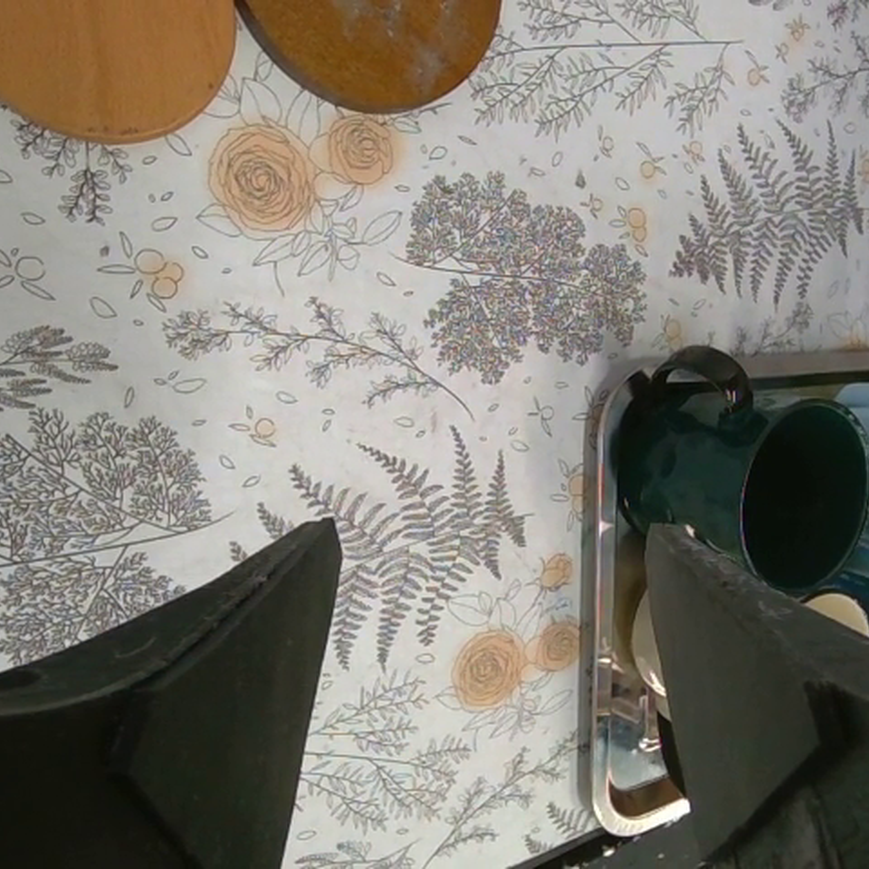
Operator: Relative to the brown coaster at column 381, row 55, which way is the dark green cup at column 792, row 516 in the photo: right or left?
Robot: right
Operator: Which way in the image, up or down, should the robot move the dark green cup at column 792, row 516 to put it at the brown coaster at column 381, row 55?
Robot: up
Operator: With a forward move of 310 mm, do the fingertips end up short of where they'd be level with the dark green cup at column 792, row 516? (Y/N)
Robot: N
